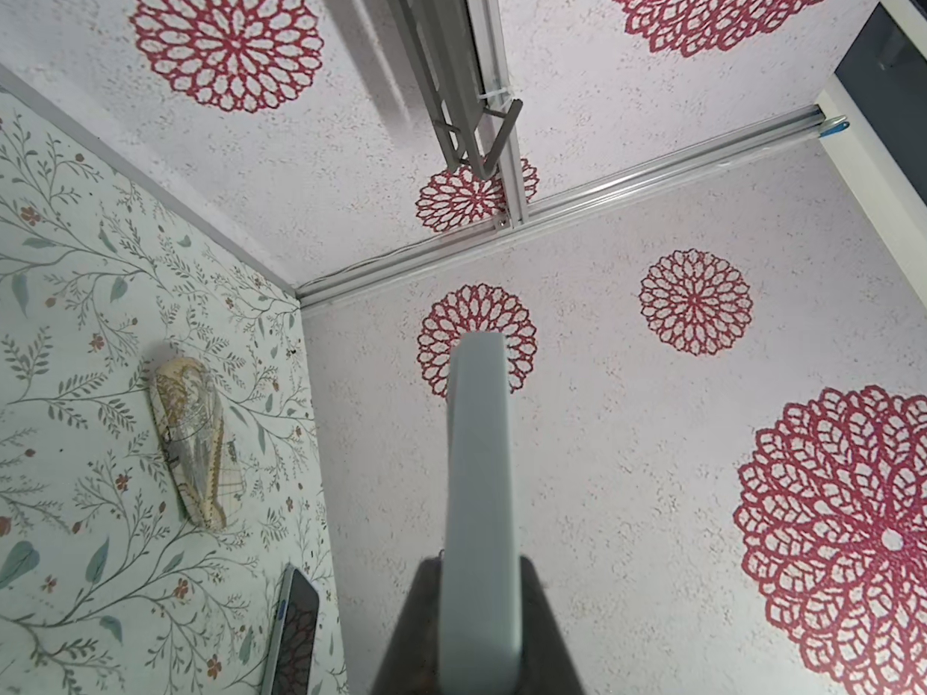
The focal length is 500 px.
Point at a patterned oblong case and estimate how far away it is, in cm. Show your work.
Position in the image: (199, 445)
Edges: (173, 359), (222, 529)
Size in pixels = sqrt((222 - 173)**2 + (529 - 359)**2) = 177 px
Real size ~ 15.6 cm
Depth = focal length * real size / size in pixels = 500 * 15.6 / 177 = 44.1 cm
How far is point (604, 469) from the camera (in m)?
0.75
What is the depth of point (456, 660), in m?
0.07
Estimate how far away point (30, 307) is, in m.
0.37
